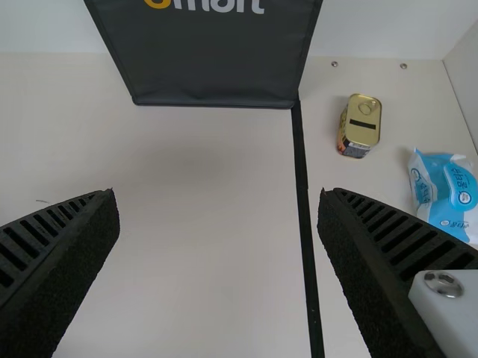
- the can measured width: 6.1 cm
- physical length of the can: 10.7 cm
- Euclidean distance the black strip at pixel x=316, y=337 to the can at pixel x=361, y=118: 33.5 cm
